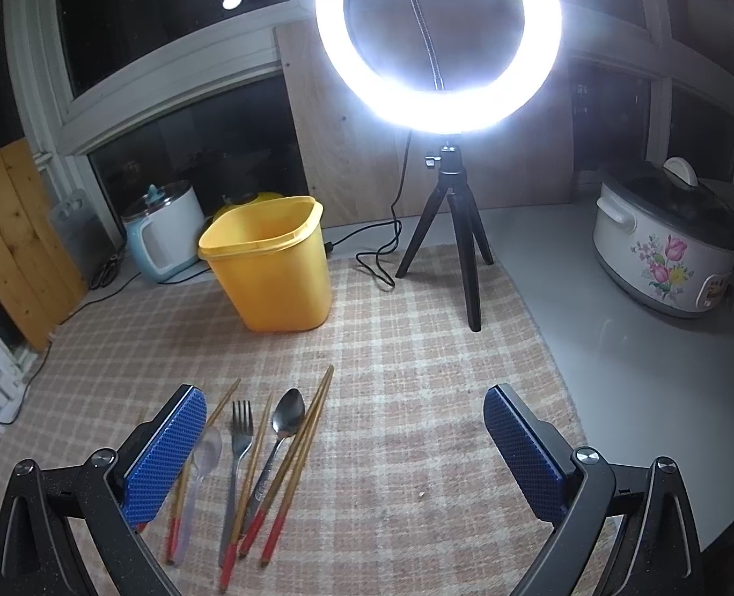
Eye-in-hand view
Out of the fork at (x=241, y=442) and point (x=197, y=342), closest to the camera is the fork at (x=241, y=442).
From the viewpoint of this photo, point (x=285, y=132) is 63 cm away.
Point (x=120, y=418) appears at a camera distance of 33 cm.
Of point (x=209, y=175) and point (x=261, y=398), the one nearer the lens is point (x=261, y=398).
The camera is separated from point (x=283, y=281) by 36 cm.
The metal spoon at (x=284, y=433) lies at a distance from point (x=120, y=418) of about 24 cm.
